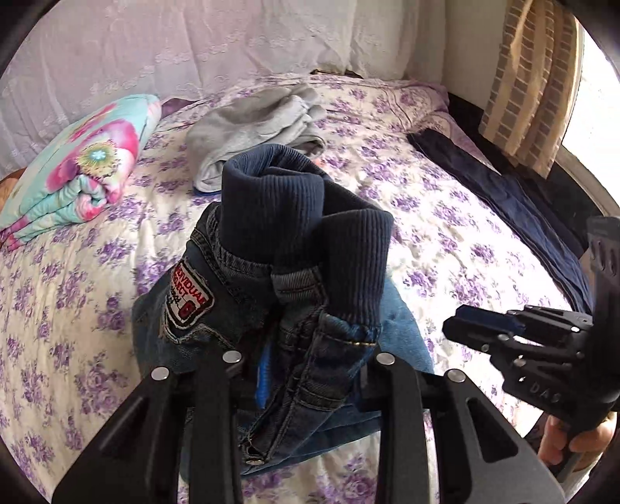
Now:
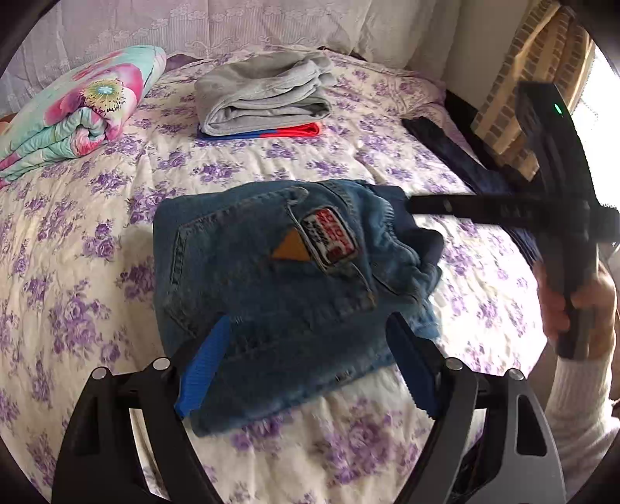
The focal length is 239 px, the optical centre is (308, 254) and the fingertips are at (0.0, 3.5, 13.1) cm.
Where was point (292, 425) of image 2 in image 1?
[291, 478]
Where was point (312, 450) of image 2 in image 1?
[308, 500]
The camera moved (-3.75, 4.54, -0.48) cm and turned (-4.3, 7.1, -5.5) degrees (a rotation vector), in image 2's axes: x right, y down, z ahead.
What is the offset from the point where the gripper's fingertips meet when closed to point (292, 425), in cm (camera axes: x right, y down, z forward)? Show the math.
Same point in image 1: (291, 478)
Lens distortion: too large to triangulate
Depth ≈ 14.7 cm
Right of the camera ≈ -1.2 cm
Down from the camera ≈ 12.9 cm
Offset = (right, down, depth) - fingertips = (-1.2, 12.9, 14.7) - (0.0, 3.5, 13.1) = (-1.2, 9.4, 1.6) cm
Between the fingers? no
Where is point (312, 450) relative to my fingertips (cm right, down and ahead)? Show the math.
Same point in image 1: (308, 500)
Lens distortion: too large to triangulate
Depth ≈ 13.5 cm
Right of the camera ≈ 0.4 cm
Down from the camera ≈ 14.8 cm
Offset = (right, down, depth) - fingertips = (0.4, 14.8, 13.5) - (0.0, 3.5, 13.1) = (0.4, 11.3, 0.4) cm
Between the fingers? no
